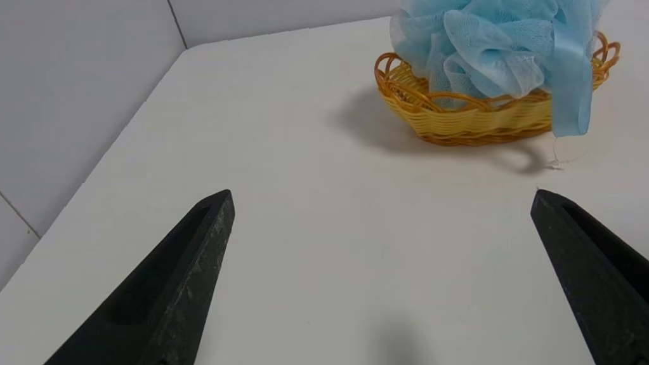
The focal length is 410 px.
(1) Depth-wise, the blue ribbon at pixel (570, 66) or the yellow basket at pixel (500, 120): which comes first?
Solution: the blue ribbon
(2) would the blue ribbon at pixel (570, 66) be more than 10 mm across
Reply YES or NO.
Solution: YES
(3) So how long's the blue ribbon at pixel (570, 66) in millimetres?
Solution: 63 mm
